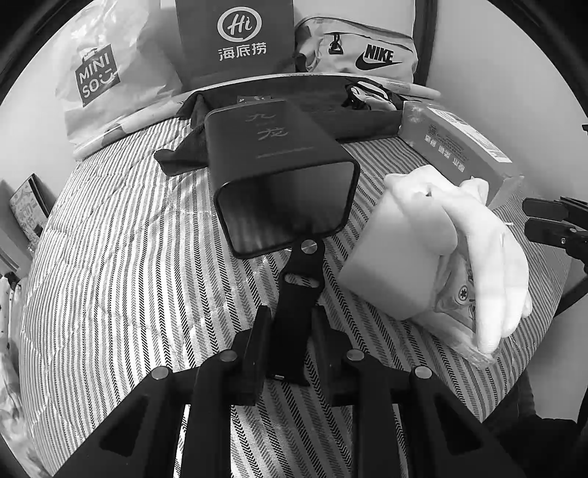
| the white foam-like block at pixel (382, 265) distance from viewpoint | 11.1 cm |
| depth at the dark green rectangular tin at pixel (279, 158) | 10.5 cm |
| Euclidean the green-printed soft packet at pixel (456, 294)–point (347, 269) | 7.0 cm |
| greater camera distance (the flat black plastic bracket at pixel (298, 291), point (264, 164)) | The flat black plastic bracket at pixel (298, 291) |
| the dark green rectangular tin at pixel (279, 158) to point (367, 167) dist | 14.0 cm |
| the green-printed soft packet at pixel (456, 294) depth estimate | 10.6 cm |
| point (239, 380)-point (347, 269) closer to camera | Point (239, 380) |
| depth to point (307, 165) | 10.3 cm |
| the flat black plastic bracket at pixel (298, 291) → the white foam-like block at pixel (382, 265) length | 4.8 cm |
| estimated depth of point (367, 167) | 20.9 cm |
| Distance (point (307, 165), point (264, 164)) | 2.1 cm |
